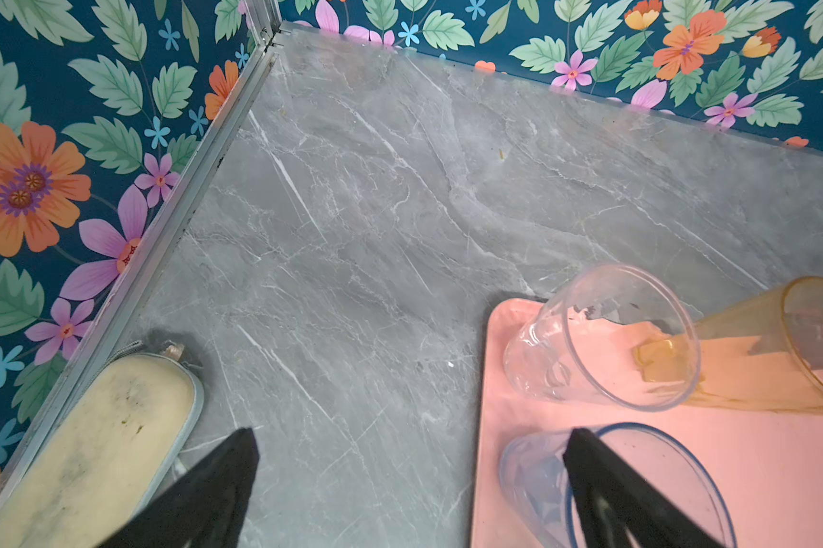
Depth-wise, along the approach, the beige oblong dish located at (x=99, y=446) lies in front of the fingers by 3.2 inches.
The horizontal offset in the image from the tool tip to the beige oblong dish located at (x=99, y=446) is 8.6 inches left.
